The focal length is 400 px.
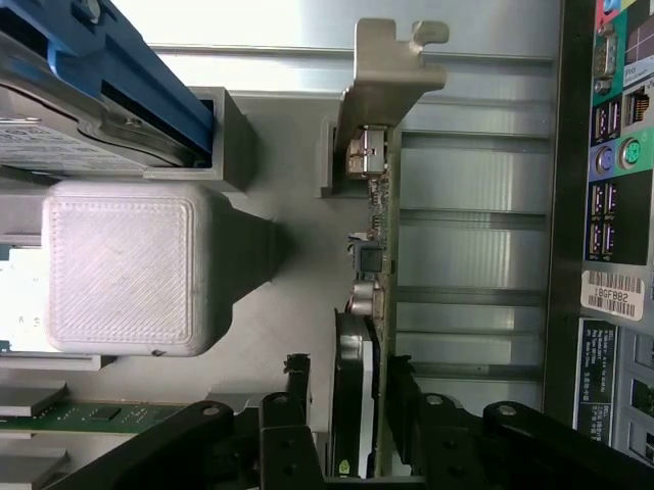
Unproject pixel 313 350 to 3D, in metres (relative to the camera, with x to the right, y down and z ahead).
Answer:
(-0.007, 0.051, 0.206)

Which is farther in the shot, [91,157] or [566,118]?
[566,118]

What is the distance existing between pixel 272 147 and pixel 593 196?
15.3cm

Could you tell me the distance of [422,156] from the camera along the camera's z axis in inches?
8.11

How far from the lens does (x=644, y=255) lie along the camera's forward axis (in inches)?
6.05

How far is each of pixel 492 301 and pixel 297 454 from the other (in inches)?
6.25

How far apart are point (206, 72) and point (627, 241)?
0.687 ft

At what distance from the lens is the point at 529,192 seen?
205mm

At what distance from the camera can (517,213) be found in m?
0.21

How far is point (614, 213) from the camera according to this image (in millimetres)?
170

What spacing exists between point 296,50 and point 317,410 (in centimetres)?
18.6

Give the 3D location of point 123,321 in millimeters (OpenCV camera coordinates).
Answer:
(-32, 11, 63)

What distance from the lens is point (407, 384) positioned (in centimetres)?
12.0

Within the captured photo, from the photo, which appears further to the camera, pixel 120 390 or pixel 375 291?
pixel 120 390

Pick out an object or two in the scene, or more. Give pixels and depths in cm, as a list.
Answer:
- gpu (370, 256): 12.9 cm

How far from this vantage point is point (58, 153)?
0.14 meters

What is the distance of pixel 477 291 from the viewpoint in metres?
0.21

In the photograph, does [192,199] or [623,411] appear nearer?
[192,199]
